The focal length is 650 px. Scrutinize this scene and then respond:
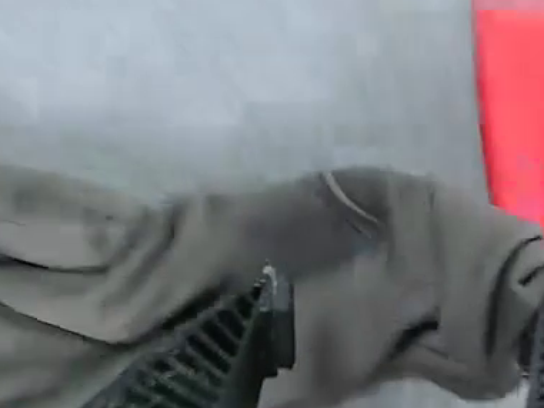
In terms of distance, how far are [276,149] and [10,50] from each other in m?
0.15

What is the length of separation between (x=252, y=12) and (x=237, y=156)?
0.09m

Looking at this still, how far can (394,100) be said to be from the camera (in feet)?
1.28

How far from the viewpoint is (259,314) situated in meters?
0.12

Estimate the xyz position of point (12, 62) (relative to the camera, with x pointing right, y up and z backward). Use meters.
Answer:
(-0.140, 0.077, -0.362)

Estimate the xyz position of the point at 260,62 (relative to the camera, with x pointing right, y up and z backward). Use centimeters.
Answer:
(-0.7, 8.4, -38.2)

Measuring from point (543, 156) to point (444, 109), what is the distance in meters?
0.07

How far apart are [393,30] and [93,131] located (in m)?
0.19

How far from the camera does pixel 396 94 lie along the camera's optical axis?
391 mm

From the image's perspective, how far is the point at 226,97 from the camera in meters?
0.37

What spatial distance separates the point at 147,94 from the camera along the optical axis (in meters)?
0.37

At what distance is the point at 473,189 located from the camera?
0.39 meters

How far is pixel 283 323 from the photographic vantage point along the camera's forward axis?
0.13 metres

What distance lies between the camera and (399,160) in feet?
1.25

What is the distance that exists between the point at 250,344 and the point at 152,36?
11.64 inches

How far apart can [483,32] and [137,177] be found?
225 mm

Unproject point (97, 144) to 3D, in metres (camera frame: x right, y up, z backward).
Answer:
(-0.094, 0.032, -0.358)

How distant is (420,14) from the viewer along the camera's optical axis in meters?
0.41
